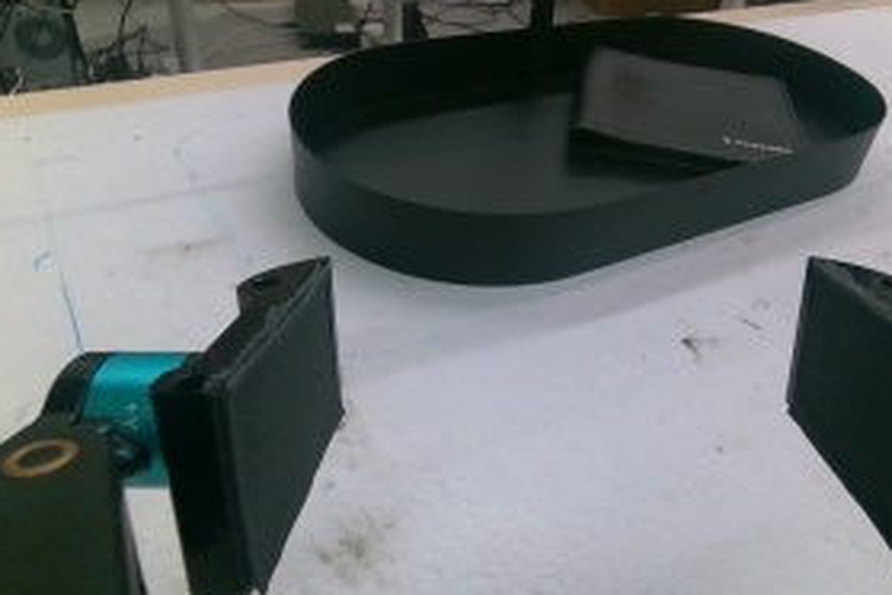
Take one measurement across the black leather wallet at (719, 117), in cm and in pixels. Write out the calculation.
Actual span ≈ 11.3 cm
Edges: (578, 100), (800, 128)
Span in the image = √((800 - 578)² + (128 - 100)²) = 224 px
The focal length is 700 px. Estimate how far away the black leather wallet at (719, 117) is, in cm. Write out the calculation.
Depth = focal length × actual span / span in the image = 700 × 11.3 / 224 = 35.3 cm
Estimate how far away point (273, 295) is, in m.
0.092
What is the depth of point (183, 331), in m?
0.216
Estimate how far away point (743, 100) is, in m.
0.361
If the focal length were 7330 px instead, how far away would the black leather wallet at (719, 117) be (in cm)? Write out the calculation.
Depth = focal length × actual span / span in the image = 7330 × 11.3 / 224 = 369.8 cm
